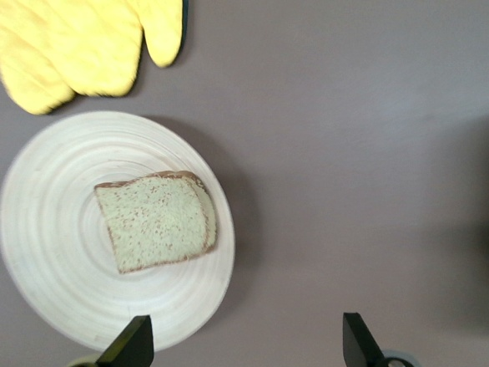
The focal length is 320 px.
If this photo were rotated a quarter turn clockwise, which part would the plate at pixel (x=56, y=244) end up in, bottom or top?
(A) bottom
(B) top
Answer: (B)
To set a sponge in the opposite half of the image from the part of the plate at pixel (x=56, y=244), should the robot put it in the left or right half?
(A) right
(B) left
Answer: (A)
